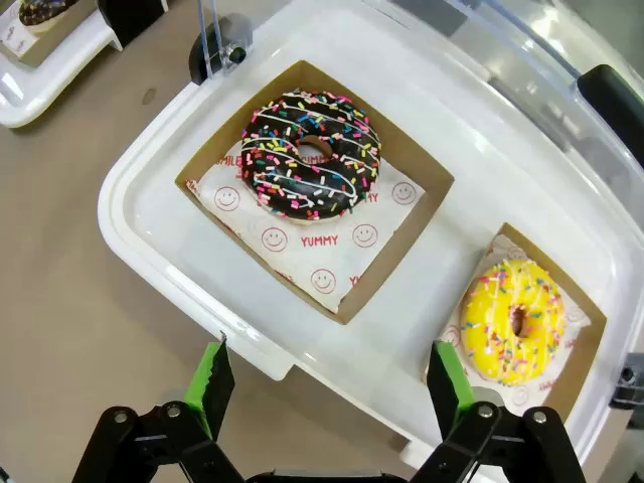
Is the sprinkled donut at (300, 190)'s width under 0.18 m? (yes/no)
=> Yes
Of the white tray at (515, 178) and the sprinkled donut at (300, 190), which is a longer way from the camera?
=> white tray
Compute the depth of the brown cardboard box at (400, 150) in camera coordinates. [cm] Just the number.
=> 25.3
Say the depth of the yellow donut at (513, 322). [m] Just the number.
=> 0.244
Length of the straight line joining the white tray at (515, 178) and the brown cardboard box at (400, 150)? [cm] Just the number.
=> 11.7
